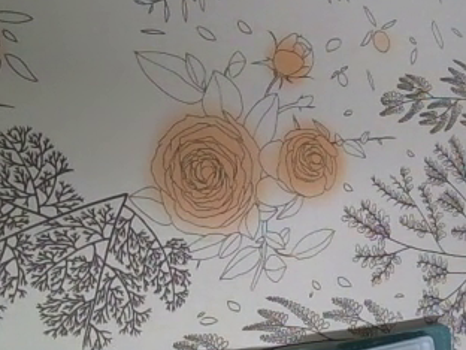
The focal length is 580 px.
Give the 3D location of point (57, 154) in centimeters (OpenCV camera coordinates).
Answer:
(-5.1, -0.6, 18.0)

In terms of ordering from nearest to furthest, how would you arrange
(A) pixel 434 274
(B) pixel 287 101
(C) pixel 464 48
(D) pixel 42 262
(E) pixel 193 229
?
1. (D) pixel 42 262
2. (E) pixel 193 229
3. (B) pixel 287 101
4. (A) pixel 434 274
5. (C) pixel 464 48

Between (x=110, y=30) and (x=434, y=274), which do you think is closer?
(x=110, y=30)

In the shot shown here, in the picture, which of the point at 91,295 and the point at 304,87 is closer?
the point at 91,295

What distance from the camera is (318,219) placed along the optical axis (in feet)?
0.718

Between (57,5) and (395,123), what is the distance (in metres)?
0.136

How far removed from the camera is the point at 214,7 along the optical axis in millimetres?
208

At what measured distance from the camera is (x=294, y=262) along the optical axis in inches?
8.37

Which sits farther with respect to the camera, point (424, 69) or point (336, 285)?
point (424, 69)

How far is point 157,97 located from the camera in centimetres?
19.6

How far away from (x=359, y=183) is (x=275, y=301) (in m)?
0.059

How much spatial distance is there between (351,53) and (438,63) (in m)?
0.050

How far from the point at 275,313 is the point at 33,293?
0.081 m

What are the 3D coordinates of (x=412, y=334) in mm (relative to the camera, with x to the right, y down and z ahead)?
(73, 64, 226)

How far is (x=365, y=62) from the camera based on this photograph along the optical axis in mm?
237

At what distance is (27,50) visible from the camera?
0.589 ft

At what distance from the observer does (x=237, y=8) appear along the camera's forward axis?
212 mm

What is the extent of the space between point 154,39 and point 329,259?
0.331 feet

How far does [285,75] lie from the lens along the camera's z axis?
21.9 centimetres

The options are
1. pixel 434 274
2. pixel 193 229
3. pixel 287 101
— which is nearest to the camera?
pixel 193 229

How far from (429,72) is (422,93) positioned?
1.1 centimetres

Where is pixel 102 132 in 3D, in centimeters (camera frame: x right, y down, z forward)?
(-4.0, -1.3, 18.7)

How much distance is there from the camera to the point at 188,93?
201 mm
